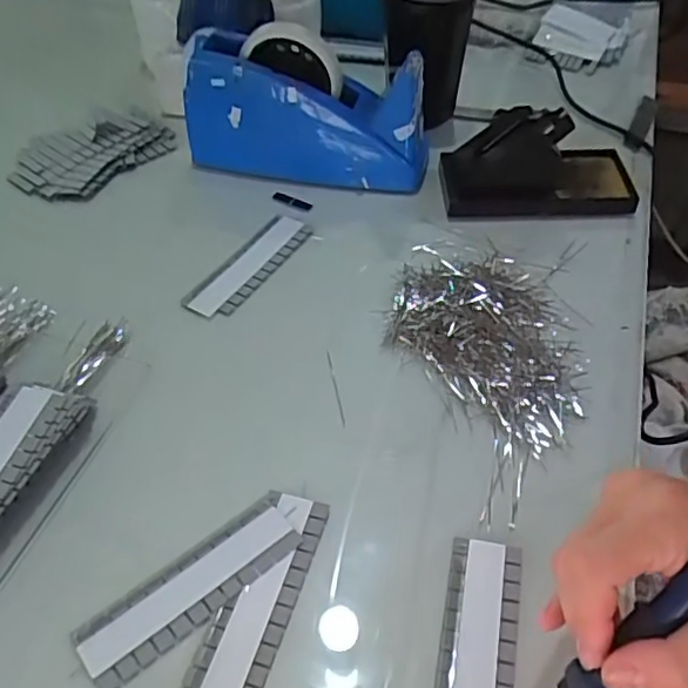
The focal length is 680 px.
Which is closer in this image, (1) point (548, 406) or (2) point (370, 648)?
(2) point (370, 648)

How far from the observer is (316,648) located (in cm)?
35.7

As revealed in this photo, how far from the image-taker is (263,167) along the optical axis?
2.018ft

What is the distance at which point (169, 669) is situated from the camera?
0.350 m

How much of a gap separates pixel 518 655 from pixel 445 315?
0.783ft

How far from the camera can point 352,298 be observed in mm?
523

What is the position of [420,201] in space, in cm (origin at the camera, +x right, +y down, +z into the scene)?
(6.8, -12.6, 60.3)

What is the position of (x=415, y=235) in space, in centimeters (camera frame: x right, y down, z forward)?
(6.0, -9.2, 57.9)

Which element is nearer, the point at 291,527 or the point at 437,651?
the point at 437,651

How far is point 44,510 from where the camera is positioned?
413mm

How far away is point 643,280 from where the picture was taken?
0.536 m

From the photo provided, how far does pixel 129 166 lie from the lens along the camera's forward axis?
2.064 feet

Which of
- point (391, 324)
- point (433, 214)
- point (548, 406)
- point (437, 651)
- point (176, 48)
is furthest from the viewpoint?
point (176, 48)

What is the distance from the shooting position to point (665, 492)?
0.925 feet

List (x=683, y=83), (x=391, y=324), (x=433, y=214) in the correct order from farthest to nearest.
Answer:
1. (x=683, y=83)
2. (x=433, y=214)
3. (x=391, y=324)

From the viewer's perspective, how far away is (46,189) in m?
0.605

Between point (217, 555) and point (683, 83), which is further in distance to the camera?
point (683, 83)

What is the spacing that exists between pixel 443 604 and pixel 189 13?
54.0cm

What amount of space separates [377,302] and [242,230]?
13.9 centimetres

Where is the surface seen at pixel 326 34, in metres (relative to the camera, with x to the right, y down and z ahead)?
(-0.019, -0.345, 0.762)

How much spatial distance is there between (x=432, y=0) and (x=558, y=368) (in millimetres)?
331

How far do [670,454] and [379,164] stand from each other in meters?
0.521

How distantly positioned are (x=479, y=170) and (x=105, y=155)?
344 millimetres
